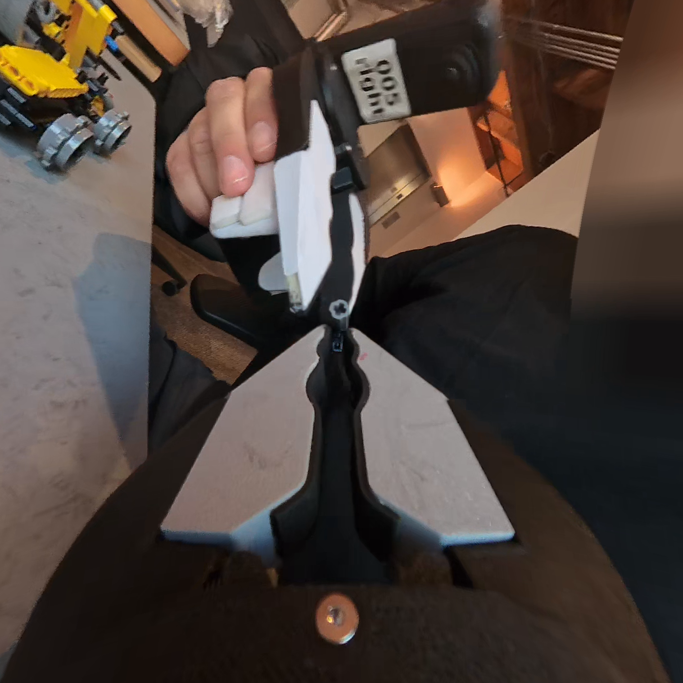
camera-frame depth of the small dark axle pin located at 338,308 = 5.4 inches
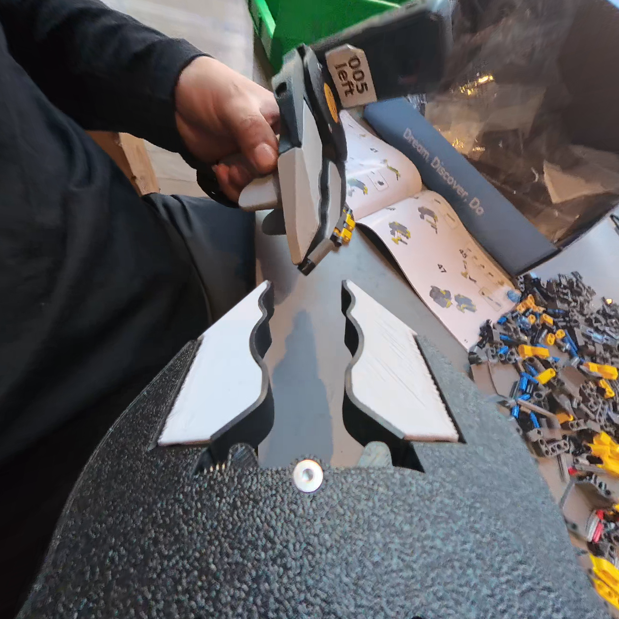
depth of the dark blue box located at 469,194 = 12.5 inches
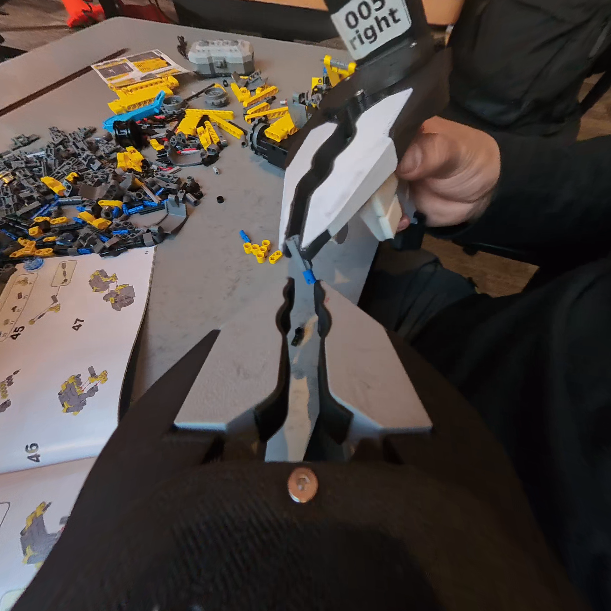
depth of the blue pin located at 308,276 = 5.1 inches
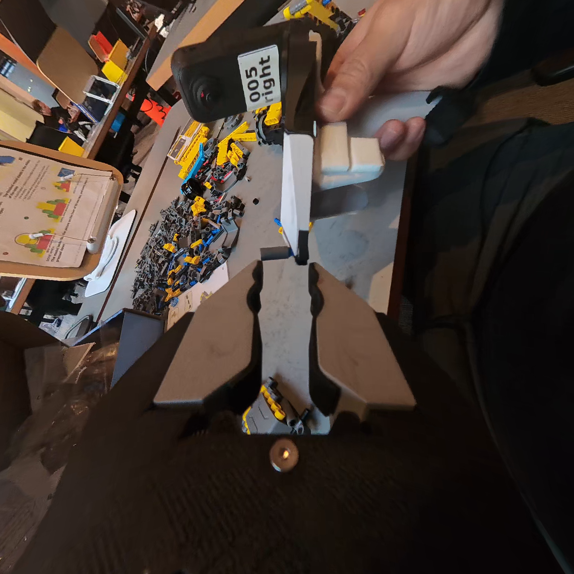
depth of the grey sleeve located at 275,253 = 5.2 inches
